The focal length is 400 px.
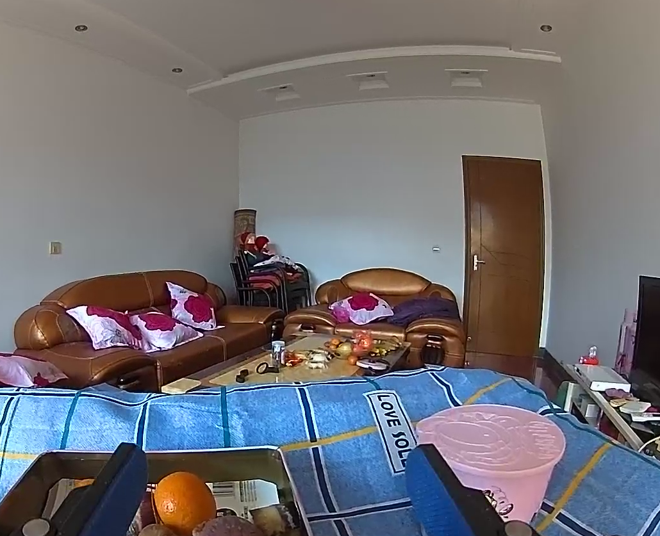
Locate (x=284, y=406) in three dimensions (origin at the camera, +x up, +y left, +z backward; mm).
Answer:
(-129, 41, -351)

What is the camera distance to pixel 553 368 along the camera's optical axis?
3.30 metres

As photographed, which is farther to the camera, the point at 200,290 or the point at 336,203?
the point at 336,203

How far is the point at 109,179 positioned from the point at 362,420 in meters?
3.16

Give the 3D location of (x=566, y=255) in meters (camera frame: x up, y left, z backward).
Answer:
(0.223, -2.308, -3.348)

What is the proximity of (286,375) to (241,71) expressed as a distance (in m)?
3.21

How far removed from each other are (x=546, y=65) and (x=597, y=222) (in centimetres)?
150.5

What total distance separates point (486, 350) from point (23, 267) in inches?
167.40

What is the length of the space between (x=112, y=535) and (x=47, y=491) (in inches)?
9.89

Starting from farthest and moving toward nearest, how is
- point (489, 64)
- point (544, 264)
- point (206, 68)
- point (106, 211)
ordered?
point (544, 264) → point (206, 68) → point (489, 64) → point (106, 211)

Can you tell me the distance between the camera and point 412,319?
10.895ft

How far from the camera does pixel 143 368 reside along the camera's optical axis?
1883mm

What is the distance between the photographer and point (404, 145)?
13.758ft

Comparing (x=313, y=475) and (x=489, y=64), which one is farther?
(x=489, y=64)

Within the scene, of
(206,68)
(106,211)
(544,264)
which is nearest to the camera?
(106,211)

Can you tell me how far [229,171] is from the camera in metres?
4.48

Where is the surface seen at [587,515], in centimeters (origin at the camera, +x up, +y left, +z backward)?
(-15.9, -19.4, -19.4)

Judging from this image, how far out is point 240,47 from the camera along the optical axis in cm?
309.1

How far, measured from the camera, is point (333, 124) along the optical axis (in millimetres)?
4399

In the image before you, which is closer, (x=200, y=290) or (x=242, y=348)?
(x=242, y=348)

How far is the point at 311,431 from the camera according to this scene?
13.02 inches

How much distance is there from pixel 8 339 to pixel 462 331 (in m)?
3.37

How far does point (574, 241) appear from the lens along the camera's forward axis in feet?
10.35
